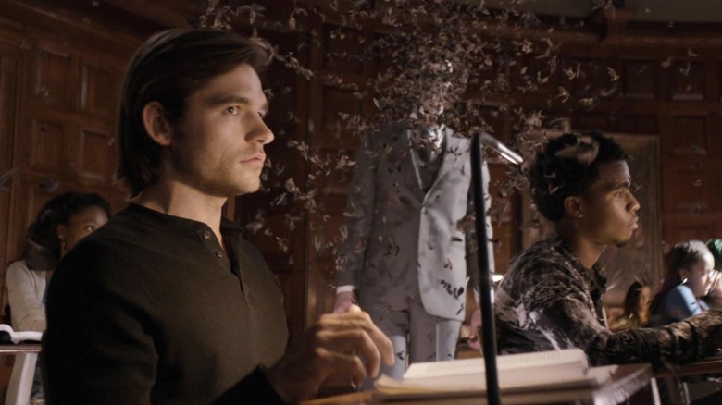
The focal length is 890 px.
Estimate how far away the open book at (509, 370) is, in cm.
105.1
